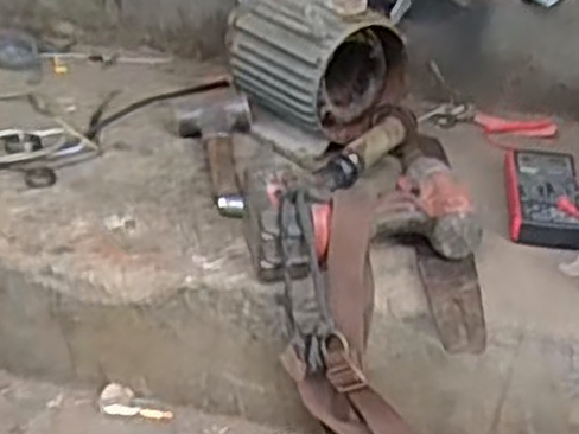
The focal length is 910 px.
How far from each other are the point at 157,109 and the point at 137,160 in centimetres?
13.0

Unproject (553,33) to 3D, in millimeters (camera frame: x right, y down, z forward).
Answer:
(377, -262, 1270)

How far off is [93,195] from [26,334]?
17.1 centimetres

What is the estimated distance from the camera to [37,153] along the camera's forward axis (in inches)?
44.14

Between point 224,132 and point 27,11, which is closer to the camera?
point 224,132

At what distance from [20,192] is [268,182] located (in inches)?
12.06

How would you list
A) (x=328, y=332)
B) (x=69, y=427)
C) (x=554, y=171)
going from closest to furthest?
(x=328, y=332) → (x=69, y=427) → (x=554, y=171)

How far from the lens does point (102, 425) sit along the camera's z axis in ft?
3.189

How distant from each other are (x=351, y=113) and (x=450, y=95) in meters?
0.221

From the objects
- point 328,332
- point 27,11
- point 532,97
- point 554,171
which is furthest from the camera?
point 27,11

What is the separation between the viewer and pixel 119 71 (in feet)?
4.590

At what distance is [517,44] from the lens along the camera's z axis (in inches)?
50.78

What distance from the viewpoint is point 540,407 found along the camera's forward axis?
2.894ft

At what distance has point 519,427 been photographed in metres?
0.898

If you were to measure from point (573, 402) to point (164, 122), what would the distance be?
0.628 metres

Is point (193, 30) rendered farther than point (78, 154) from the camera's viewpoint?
Yes

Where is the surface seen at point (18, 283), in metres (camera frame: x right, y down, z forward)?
(-0.274, 0.070, 0.972)

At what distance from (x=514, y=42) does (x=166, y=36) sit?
0.526m

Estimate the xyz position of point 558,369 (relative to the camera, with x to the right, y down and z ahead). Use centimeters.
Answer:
(26.1, 14.8, 85.2)

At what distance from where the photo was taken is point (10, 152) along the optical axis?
44.24 inches

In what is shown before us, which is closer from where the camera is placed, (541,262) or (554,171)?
(541,262)

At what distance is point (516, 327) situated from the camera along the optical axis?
2.772 feet

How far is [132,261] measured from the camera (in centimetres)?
96.4
